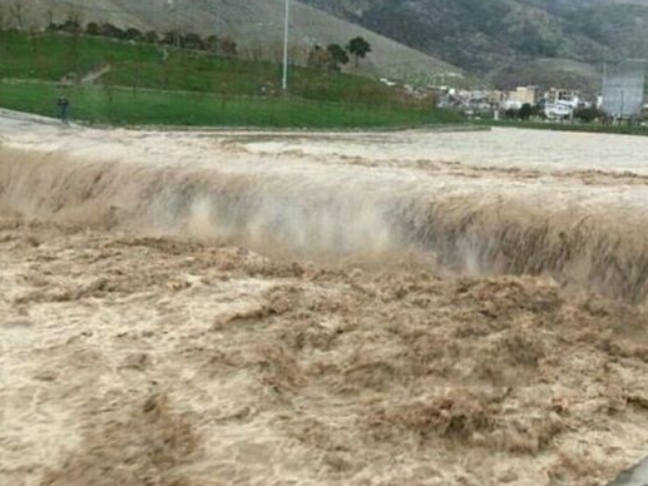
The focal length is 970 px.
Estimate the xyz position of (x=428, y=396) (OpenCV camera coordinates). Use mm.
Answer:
(911, 1342, 8467)

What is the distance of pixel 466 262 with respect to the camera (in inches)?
521

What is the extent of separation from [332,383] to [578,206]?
5.38 meters

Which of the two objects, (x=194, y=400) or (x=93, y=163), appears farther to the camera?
(x=93, y=163)

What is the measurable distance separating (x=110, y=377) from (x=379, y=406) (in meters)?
2.49

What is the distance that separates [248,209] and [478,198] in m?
4.26

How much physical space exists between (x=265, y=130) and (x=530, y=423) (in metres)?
34.0

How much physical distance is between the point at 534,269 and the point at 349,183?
14.1 feet

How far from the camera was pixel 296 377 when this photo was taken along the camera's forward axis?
907 cm

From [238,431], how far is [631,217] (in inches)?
258

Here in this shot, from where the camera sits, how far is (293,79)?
63.8 m

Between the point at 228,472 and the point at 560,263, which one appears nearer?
the point at 228,472

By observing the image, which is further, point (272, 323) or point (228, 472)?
point (272, 323)

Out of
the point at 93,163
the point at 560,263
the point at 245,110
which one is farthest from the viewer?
the point at 245,110

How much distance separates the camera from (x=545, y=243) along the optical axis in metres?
12.5

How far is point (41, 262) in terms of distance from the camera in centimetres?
1429

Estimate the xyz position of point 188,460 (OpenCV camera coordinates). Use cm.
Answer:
(-99, 159, 715)

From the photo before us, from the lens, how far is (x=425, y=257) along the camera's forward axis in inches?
542

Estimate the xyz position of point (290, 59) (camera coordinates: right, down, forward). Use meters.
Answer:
(-2.75, -14.97, 78.71)

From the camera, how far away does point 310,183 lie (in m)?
16.1

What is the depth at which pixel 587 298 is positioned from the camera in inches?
451

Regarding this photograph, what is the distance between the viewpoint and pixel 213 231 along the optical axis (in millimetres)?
16464

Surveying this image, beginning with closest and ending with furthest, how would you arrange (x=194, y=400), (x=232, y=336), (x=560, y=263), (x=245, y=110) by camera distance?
(x=194, y=400), (x=232, y=336), (x=560, y=263), (x=245, y=110)
